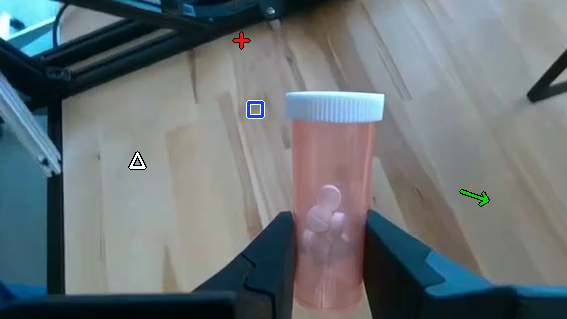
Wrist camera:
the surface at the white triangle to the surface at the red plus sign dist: 19 centimeters
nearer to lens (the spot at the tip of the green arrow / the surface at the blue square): The spot at the tip of the green arrow
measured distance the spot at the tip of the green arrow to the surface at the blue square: 25 centimeters
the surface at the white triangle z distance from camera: 39 centimeters
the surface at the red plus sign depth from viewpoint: 42 centimeters
